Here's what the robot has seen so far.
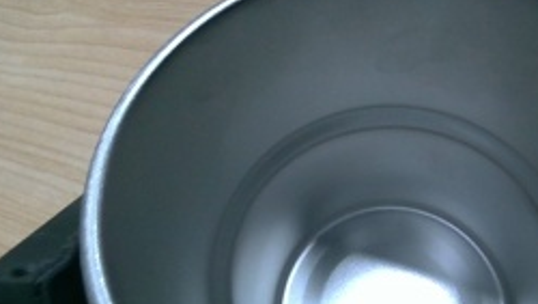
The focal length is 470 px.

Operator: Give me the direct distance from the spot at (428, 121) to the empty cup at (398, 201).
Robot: approximately 0.030 m
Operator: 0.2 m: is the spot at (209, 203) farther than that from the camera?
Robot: no
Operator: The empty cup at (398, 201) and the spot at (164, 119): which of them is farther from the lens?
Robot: the empty cup at (398, 201)
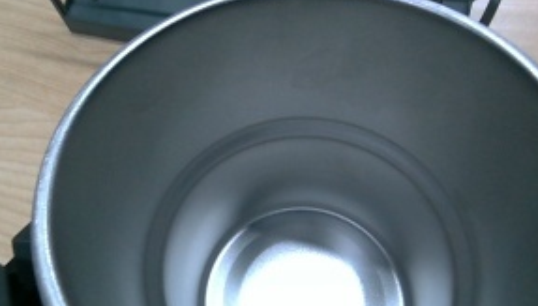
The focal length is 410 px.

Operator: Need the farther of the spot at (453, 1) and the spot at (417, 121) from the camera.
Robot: the spot at (453, 1)
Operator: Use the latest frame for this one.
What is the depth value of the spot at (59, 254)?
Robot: approximately 0.050 m
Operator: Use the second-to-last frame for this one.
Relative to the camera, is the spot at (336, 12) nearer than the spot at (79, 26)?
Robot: yes
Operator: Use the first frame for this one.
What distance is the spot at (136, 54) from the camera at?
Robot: approximately 0.211 m
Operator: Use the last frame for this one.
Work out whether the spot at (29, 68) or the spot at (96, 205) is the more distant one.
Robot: the spot at (29, 68)
